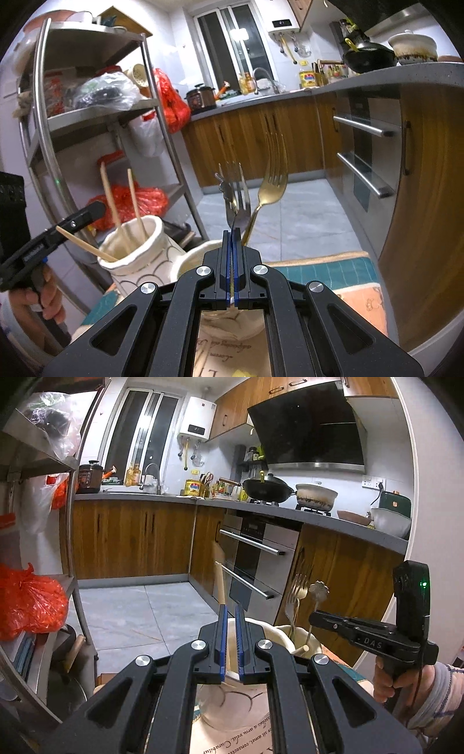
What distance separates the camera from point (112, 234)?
16.8 centimetres

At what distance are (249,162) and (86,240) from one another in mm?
1382

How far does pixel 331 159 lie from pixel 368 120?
0.72m

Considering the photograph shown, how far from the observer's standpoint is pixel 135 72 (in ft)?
3.01

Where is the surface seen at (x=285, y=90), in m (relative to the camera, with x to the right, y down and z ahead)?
(0.560, -1.068, 1.604)

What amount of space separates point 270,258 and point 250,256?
87.5cm

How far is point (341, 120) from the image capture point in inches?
26.58

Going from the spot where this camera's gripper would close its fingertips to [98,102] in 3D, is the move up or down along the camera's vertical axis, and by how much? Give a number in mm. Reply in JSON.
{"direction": "up", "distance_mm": 305}

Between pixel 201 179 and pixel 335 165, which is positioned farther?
pixel 201 179

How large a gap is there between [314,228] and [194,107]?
140.4cm

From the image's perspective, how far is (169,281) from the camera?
0.14 m

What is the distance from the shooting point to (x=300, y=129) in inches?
52.03

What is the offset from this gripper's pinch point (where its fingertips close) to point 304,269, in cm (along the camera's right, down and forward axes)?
(9.7, 7.0, 8.6)

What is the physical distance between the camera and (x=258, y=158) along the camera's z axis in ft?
4.98

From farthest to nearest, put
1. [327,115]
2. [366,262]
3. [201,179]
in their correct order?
[201,179] → [327,115] → [366,262]

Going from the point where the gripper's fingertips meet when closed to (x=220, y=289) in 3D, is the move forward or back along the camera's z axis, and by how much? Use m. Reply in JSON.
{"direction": "back", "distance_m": 0.056}

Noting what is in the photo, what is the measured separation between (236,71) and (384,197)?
2.01 metres

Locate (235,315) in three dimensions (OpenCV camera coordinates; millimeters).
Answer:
(2, 97, 116)

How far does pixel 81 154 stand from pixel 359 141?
1.27 meters

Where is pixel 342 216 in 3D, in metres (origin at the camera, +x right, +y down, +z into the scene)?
(0.702, 0.161, 0.984)

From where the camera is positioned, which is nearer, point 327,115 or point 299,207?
point 327,115

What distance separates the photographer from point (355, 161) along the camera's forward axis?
70.3 centimetres

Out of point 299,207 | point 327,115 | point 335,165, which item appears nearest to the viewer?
point 327,115

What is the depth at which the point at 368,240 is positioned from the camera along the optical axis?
61.2 cm

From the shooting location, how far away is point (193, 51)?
1.50 m

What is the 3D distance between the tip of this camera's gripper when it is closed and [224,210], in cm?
134.7
